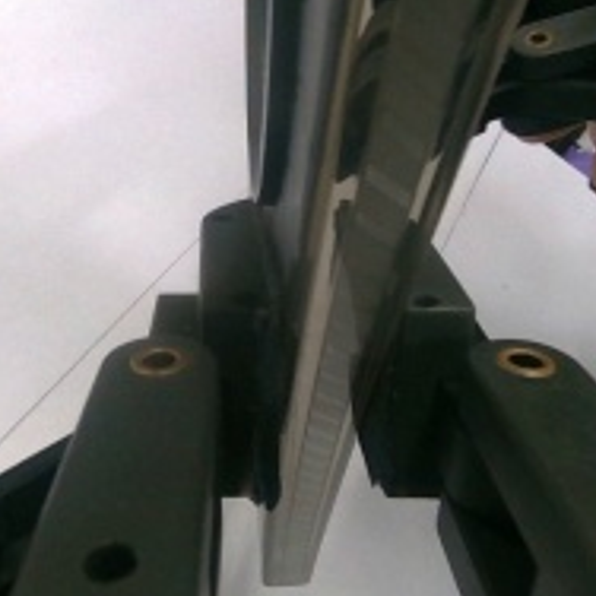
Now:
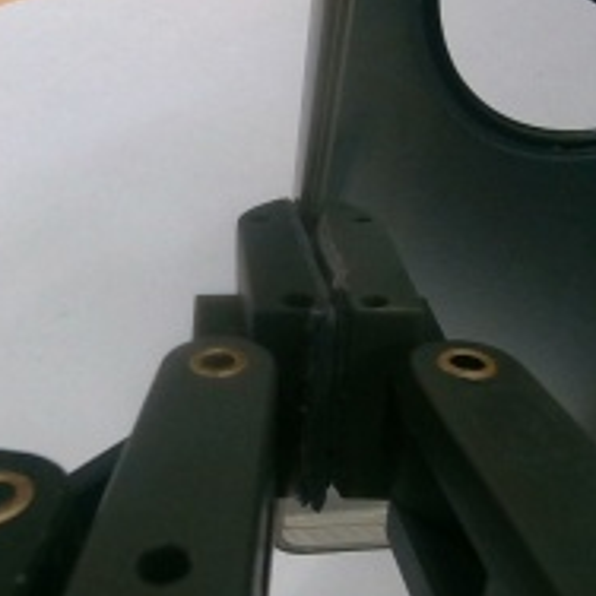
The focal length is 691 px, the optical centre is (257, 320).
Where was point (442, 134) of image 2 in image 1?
moved
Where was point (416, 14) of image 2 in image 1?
moved
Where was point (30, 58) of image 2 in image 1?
out of view
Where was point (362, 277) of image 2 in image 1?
on the gripper
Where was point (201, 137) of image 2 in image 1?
out of view
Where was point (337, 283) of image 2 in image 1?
on the gripper
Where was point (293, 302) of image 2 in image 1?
on the gripper
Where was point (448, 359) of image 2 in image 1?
on the gripper
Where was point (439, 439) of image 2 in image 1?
on the gripper
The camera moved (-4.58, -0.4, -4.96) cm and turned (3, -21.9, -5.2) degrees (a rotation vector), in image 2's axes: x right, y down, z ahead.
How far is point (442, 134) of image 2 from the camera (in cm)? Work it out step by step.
In image 1: it moved, so can't triangulate
Depth ≈ 12.1 cm
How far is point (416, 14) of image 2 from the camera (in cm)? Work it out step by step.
In image 1: it moved, so can't triangulate
Depth ≈ 10.4 cm
